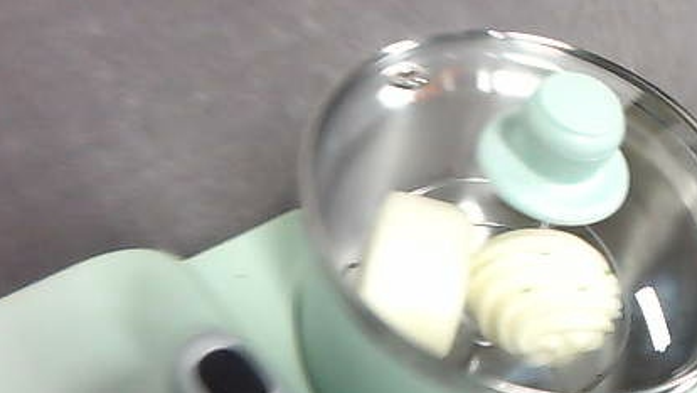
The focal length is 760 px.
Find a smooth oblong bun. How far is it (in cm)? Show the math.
Position in the image: (413, 269)
Opposite edges: (368, 250), (467, 288)
Apparent size = √((467 - 368)² + (288 - 250)²) = 106 px
Physical size ≈ 3.8 cm
Depth = focal length × physical size / apparent size = 760 × 3.8 / 106 = 27.2 cm
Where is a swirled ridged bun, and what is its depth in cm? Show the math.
Position in the image: (544, 294)
Opposite edges: (473, 260), (613, 330)
Apparent size = √((613 - 473)² + (330 - 260)²) = 157 px
Physical size ≈ 5.7 cm
Depth = focal length × physical size / apparent size = 760 × 5.7 / 157 = 27.6 cm
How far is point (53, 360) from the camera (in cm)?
25.2
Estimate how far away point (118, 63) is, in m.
0.444
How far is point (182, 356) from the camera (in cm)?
22.2
